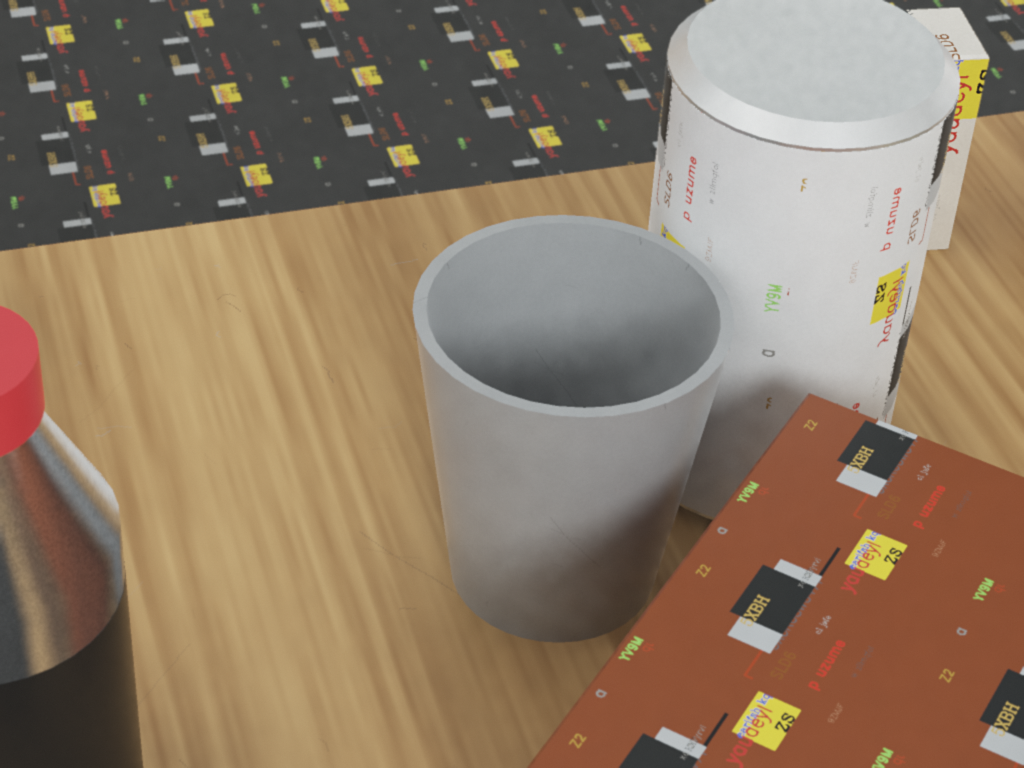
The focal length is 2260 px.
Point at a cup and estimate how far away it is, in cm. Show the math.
Position in the image: (560, 475)
Endpoints: (558, 215), (619, 626)
Span in the image = √((619 − 558)² + (626 − 215)²) = 416 px
True span ≈ 9.8 cm
Depth = focal length × true span ÷ span in the image = 2260 × 9.8 ÷ 416 = 53.2 cm
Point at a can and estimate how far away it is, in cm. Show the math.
Position in the image: (801, 204)
Endpoints: (682, 247), (921, 273)
Span in the image = √((921 − 682)² + (273 − 247)²) = 240 px
True span ≈ 5.7 cm
Depth = focal length × true span ÷ span in the image = 2260 × 5.7 ÷ 240 = 53.7 cm
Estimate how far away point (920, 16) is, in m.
0.629
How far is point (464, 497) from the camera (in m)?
0.509
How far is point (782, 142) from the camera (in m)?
0.487
